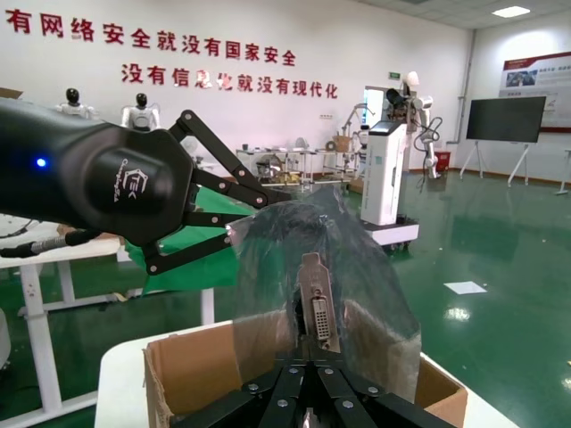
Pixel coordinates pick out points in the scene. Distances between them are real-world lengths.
1. I'm wondering how far point column 335, row 61 is from point column 42, row 53. Answer in a sentence.
Measured point to point, point column 42, row 53 and point column 335, row 61 are 4.54 metres apart.
2. How far back from point column 34, row 78 is point column 360, row 117 along the optical axis? Answer in a sentence.
The camera's distance to point column 360, row 117 is greater than its distance to point column 34, row 78 by 1.89 metres.
3. If I'm looking through this camera, how far away is point column 288, row 94? Answer in a sentence.
Looking through the camera, point column 288, row 94 is about 6.13 metres away.
4. How far are point column 288, row 94 and point column 34, row 78 from each other? Reply in plain English.
Straight-line distance, point column 288, row 94 to point column 34, row 78: 3.78 metres.
5. What is the depth value of point column 183, row 293? Answer in a sentence.
In camera coordinates, point column 183, row 293 has a depth of 2.41 metres.
6. How far into the scene is point column 335, row 61, counting from the camera? Answer in a sentence.
Point column 335, row 61 is at a depth of 6.27 metres.
7. Guess how far point column 372, row 178 is from the lens. Answer in a sentence.
Looking through the camera, point column 372, row 178 is about 3.13 metres away.
8. Say the depth of point column 42, row 53. Answer in a sentence.
In this image, the depth of point column 42, row 53 is roughly 4.74 metres.
